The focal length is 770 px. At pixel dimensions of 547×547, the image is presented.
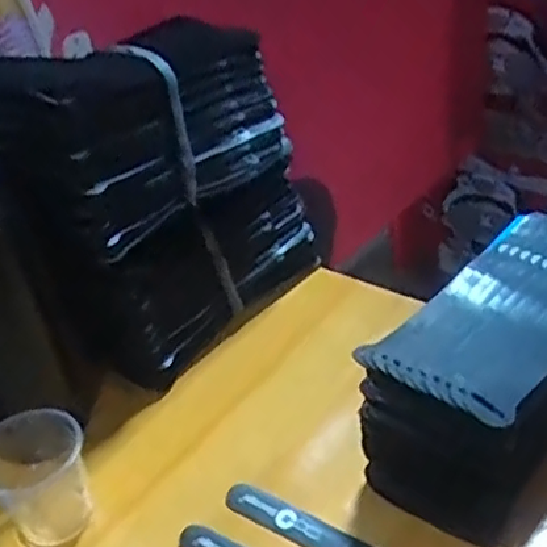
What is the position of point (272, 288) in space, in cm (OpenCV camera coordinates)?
(0.0, 1.4, 70.2)

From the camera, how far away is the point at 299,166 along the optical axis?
213.1 centimetres

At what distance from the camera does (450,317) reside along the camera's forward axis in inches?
17.32

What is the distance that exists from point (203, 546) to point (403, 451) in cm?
13.5

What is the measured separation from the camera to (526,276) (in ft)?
1.623

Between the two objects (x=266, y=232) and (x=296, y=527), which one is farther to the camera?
(x=266, y=232)

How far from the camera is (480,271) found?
507mm

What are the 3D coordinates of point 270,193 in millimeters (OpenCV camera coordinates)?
(-3, -71, 692)

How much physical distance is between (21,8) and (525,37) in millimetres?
1397

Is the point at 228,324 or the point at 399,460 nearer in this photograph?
the point at 399,460

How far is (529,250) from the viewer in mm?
519

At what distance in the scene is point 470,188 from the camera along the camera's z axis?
1479mm

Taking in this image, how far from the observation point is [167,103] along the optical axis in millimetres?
582

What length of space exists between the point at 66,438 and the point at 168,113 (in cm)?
24.8

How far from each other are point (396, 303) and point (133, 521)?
0.288 metres

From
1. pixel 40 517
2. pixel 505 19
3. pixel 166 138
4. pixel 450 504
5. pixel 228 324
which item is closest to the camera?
pixel 450 504

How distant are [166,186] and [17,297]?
147 millimetres

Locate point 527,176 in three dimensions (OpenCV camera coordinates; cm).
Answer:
(45.4, -17.3, 136.4)

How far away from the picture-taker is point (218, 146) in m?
0.626

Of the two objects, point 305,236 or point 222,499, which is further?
point 305,236

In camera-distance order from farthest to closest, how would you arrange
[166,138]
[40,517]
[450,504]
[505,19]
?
[505,19] → [166,138] → [40,517] → [450,504]

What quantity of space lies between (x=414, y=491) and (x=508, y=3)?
1556 millimetres

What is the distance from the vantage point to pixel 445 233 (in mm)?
1486
